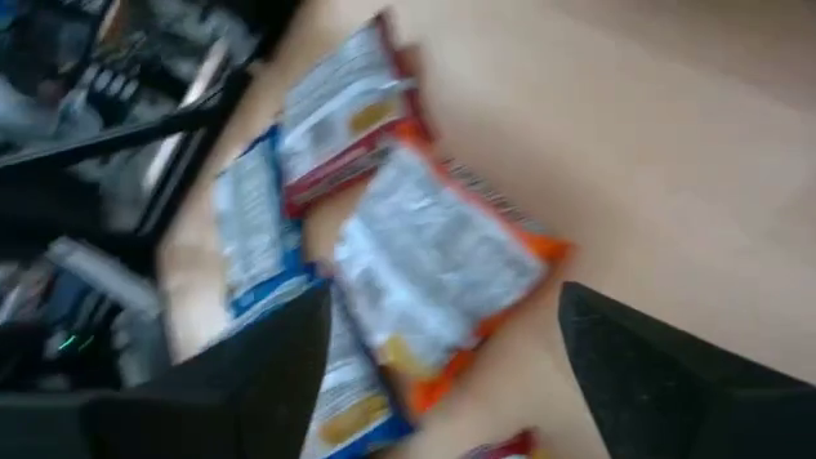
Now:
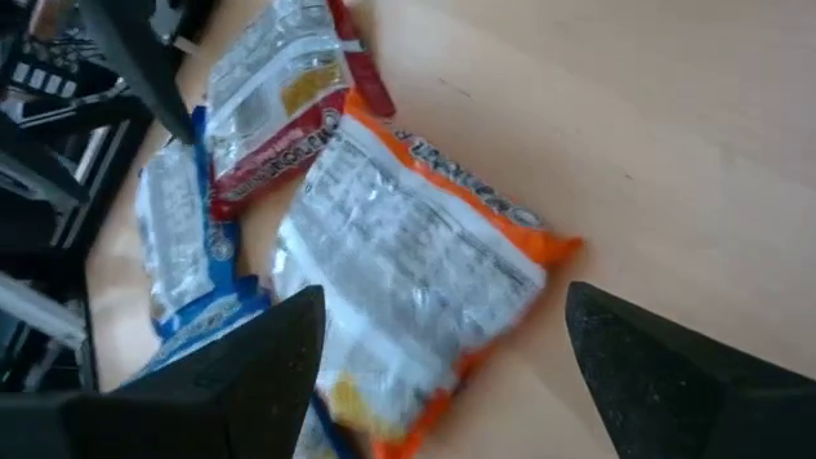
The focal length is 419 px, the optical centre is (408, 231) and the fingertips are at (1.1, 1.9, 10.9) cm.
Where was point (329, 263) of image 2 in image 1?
[385, 253]
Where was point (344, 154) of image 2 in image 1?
[398, 173]
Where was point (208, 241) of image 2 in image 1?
[280, 233]
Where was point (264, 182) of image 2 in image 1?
[329, 188]
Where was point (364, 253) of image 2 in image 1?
[411, 246]
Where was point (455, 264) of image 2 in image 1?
[478, 257]
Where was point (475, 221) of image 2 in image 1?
[495, 226]
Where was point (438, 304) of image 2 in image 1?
[464, 285]
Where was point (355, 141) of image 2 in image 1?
[406, 164]
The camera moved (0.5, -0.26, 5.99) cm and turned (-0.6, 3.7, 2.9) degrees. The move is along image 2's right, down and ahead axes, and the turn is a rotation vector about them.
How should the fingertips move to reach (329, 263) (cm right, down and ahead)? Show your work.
Match in image 1: (385, 253)
Lens distortion: small
Corrected for the turn = (385, 253) rotated by (0.6, -3.7, -2.9) degrees = (359, 251)
Parallax in x = 359 − 329 = 30 px
Pixels from centre = 359 − 408 = -49 px
Depth = (focal length × move right − pixels from centre × move ahead) / parallax = (419 × 0.5 − (-49) × 5.99) / 30 = (209.5 − (-293.51)) / 30 = 503.01 / 30 = 16.8 cm
Right of the camera = (x − centre x) × depth / focal length = (329 − 408) × 16.8 / 419 = -3.2 cm
Down from the camera = (y − centre y) × depth / focal length = (263 − 231) × 16.8 / 419 = 1.3 cm
Offset = (right, down, depth) − fingertips = (-3.2, 1.3, 16.8) − (1.1, 1.9, 10.9) = (-4.3, -0.6, 5.9) cm
Between the fingers? no
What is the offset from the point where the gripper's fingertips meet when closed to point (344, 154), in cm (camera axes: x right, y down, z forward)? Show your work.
Match in image 1: (398, 173)
Lens distortion: small
Corrected for the turn = (398, 173) rotated by (0.6, -3.7, -2.9) degrees = (368, 170)
Parallax in x = 368 − 344 = 24 px
Pixels from centre = 368 − 408 = -40 px
Depth = (focal length × move right − pixels from centre × move ahead) / parallax = (419 × 0.5 − (-40) × 5.99) / 24 = (209.5 − (-239.6)) / 24 = 449.1 / 24 = 18.7 cm
Right of the camera = (x − centre x) × depth / focal length = (344 − 408) × 18.7 / 419 = -2.9 cm
Down from the camera = (y − centre y) × depth / focal length = (154 − 231) × 18.7 / 419 = -3.4 cm
Offset = (right, down, depth) − fingertips = (-2.9, -3.4, 18.7) − (1.1, 1.9, 10.9) = (-4.0, -5.3, 7.8) cm
Between the fingers? no
